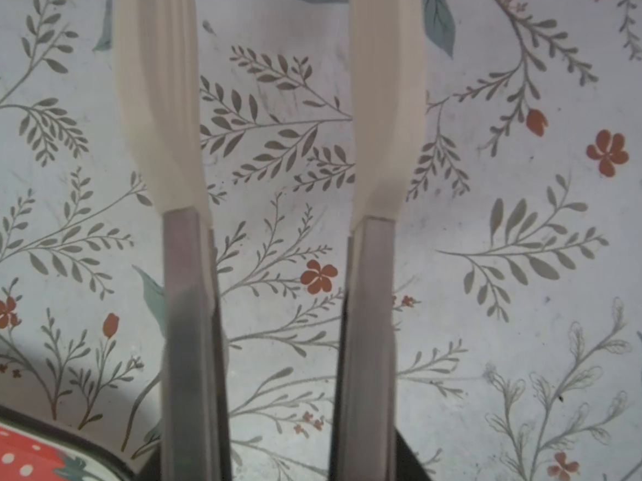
[INFO] the spot at pixel [517, 271] z distance from camera: 16.4 cm
[INFO] the spot at pixel [620, 275] z distance from camera: 16.8 cm
[INFO] the spot at pixel [300, 208] z distance from camera: 15.5 cm
[INFO] the spot at pixel [275, 35] z distance from camera: 14.8 cm
[INFO] the spot at pixel [282, 465] z distance from camera: 16.4 cm
[INFO] the spot at pixel [609, 234] z distance from camera: 16.6 cm
